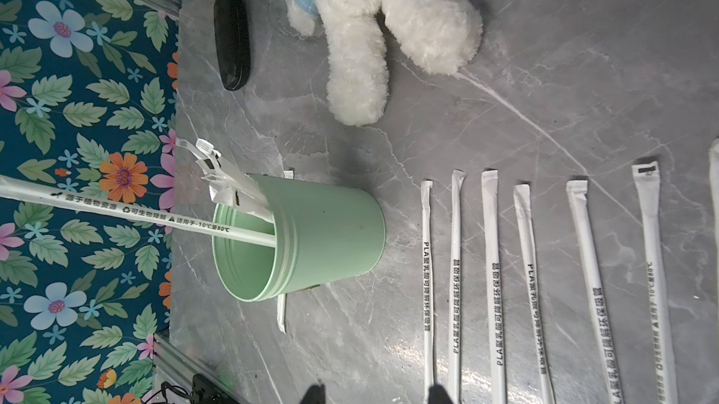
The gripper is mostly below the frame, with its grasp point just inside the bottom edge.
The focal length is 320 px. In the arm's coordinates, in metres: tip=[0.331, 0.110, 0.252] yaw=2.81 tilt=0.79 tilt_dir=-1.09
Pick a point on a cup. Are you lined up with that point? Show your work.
Cup: pixel (323, 235)
Spot straight below the gripper: (525, 295)
Error right in the image: about -0.151 m
Error up in the image: about 0.049 m
Image right, in the arm's axes = (cos(yaw), sin(yaw)) = (cos(2.81), sin(2.81)) = (-0.946, 0.326)
Image up, in the arm's axes = (-sin(yaw), cos(yaw)) = (-0.326, -0.946)
Move = error right * image right + error up * image up = -0.151 * (-0.946, 0.326) + 0.049 * (-0.326, -0.946) = (0.127, -0.096) m
New position = tip + move = (0.331, 0.110) + (0.127, -0.096) = (0.458, 0.014) m
Length of the move = sqrt(0.127^2 + (-0.096)^2) = 0.159 m
Lined up (within 0.02 m)? 0.159 >= 0.02, so no
